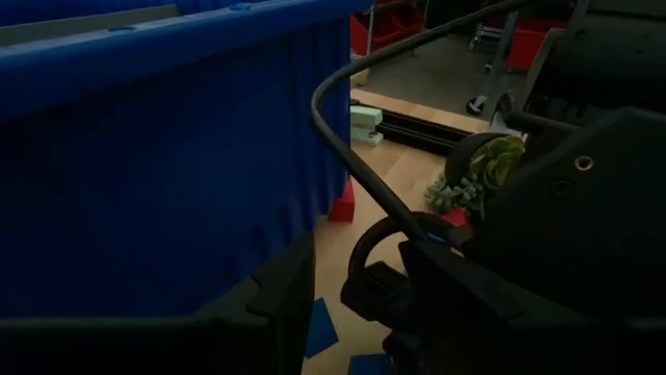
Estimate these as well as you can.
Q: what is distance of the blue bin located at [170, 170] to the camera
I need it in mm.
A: 155 mm.
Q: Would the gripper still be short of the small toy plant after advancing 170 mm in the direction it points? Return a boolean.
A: True
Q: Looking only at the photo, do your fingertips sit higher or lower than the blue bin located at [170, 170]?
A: Lower.
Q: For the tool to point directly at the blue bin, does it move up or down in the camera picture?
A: Up.
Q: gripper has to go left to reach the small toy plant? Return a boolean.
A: False
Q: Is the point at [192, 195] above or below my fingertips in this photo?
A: Above.
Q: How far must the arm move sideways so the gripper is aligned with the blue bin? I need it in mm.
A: Left 87 mm.
